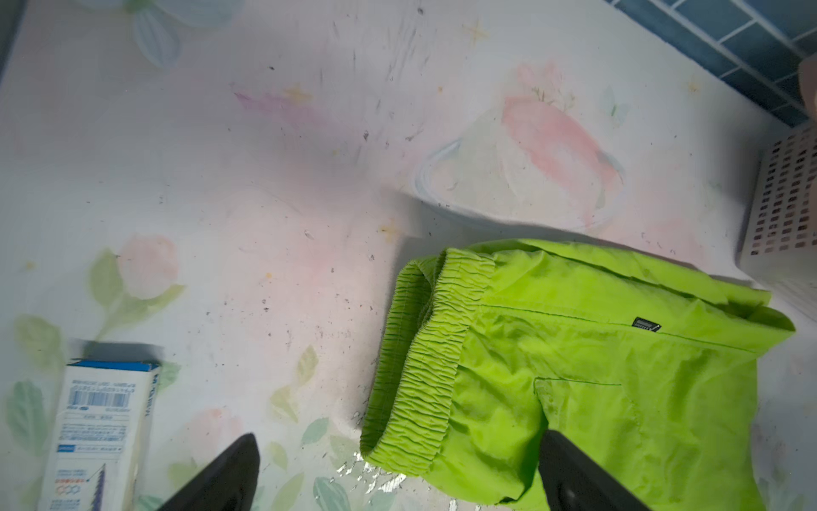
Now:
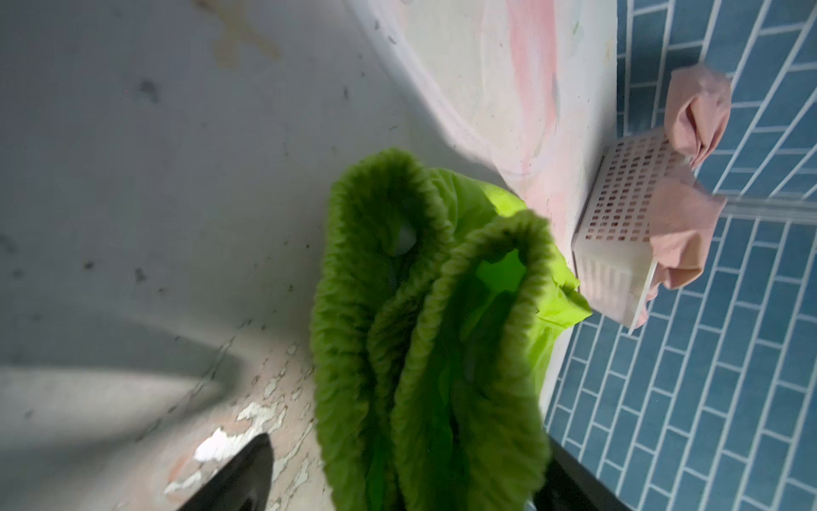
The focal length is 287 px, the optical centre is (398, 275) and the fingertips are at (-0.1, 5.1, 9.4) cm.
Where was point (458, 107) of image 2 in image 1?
[496, 212]
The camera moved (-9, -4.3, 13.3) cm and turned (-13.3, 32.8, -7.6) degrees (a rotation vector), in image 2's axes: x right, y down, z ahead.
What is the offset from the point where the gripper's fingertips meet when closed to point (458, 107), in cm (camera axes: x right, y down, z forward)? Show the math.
Same point in image 1: (496, 212)
Lens distortion: small
With the camera's turn undone = (496, 212) rotated by (13.3, -32.8, 7.6) degrees = (340, 142)
Disparity in x = 340 - 458 = -118 px
Pixels from centre = 340 - 398 = -58 px
Depth = (focal length * move right - pixels from centre * move ahead) / disparity = (287 * (-9) - (-58) * 13.3) / (-118) = (-2583 - (-771.4)) / (-118) = -1811.6 / (-118) = 15.4 cm
Right of the camera ≈ 3.2 cm
Down from the camera ≈ -8.5 cm
Offset = (right, down, depth) - fingertips = (3.2, -8.5, 15.4) - (-0.1, 5.1, 9.4) = (3.3, -13.6, 6.0) cm
Would the fingertips close on that exact spot? no
